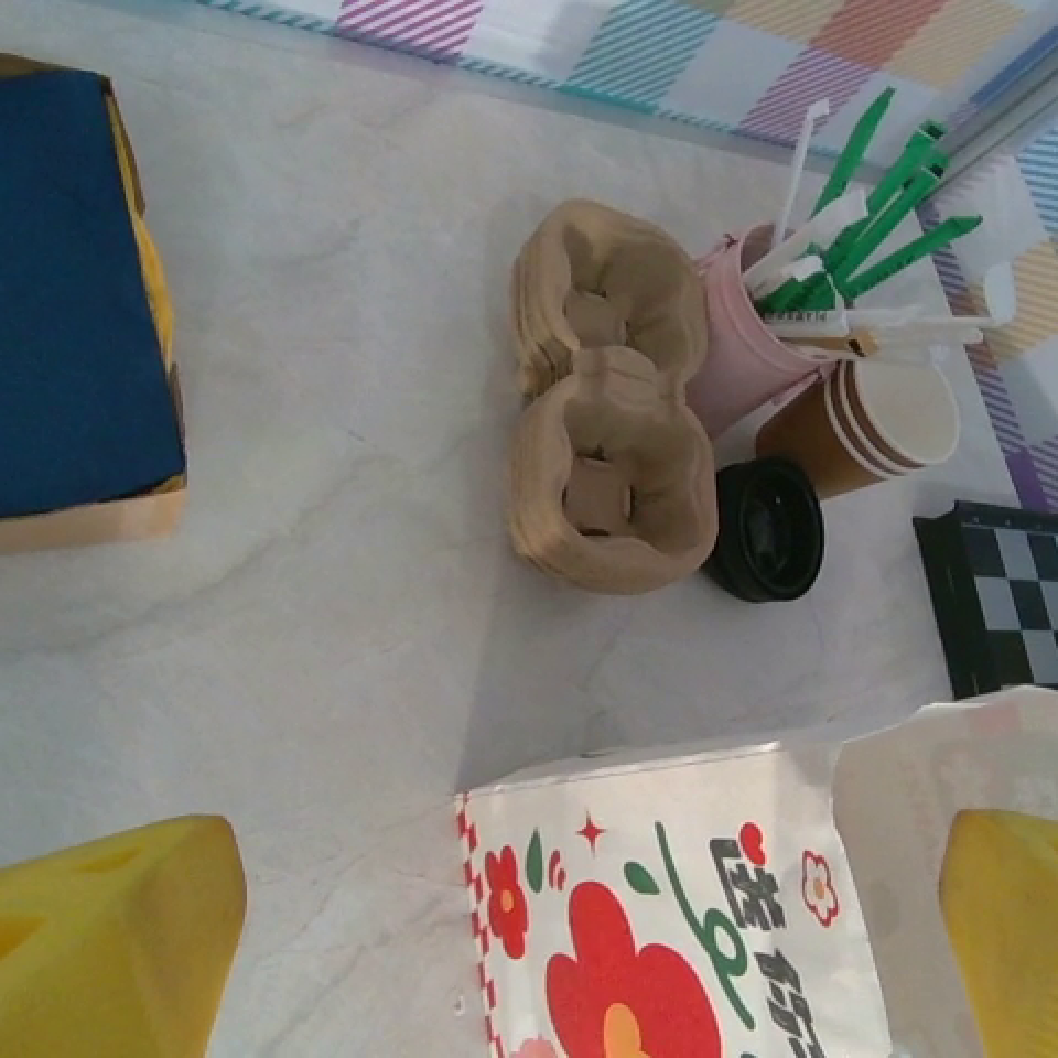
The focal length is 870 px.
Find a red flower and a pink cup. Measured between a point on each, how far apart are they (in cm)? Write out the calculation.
Red flower: pixel (503, 887), depth ≈ 37.7 cm
Pink cup: pixel (750, 364), depth ≈ 50.5 cm
Offset across the image ≈ 28.5 cm
Depth offset = 50.5 - 37.7 = 12.8 cm
Distance = √(offset across the image² + depth offset²) = √(28.5² + 12.8²) = 31.2 cm
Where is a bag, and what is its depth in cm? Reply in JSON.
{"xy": [706, 902], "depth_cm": 26.0}
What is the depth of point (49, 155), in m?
0.38
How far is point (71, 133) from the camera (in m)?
0.38
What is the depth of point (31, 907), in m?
0.07
